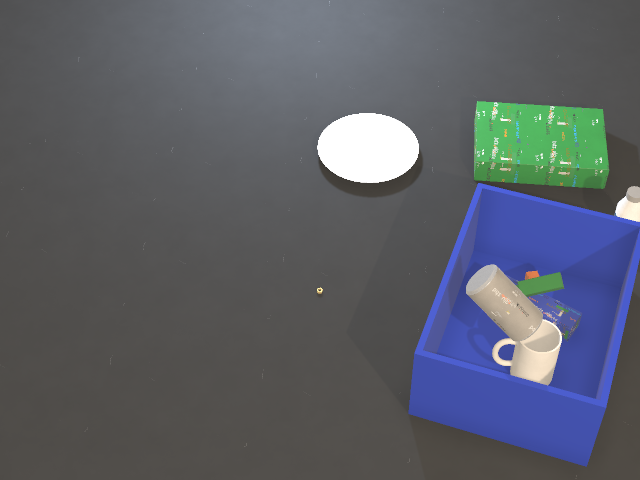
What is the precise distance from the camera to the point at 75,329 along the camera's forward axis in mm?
2005

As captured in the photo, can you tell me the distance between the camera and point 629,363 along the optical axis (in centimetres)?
195.1

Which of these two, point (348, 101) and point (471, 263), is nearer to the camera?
point (471, 263)

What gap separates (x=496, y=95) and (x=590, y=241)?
538 mm

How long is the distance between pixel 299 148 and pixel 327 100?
0.16m

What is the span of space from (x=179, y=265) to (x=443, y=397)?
58.4cm

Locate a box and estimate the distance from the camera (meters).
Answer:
(540, 145), 2.243 meters

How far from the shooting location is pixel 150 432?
186.1 cm

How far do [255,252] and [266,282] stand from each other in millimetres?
78

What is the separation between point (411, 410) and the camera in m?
1.87

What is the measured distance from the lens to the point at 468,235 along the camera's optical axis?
1.98m

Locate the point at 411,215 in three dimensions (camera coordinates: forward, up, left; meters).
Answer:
(2.190, 0.048, -0.178)

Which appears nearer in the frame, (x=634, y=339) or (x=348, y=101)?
(x=634, y=339)

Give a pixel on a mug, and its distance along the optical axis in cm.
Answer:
(533, 360), 185.1 cm

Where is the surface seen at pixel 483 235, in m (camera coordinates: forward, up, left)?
(2.086, 0.008, -0.303)

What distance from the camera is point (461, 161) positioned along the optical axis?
229.0 cm

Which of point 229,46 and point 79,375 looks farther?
point 229,46

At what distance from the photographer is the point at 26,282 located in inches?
81.86

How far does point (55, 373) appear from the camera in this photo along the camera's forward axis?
6.370 ft
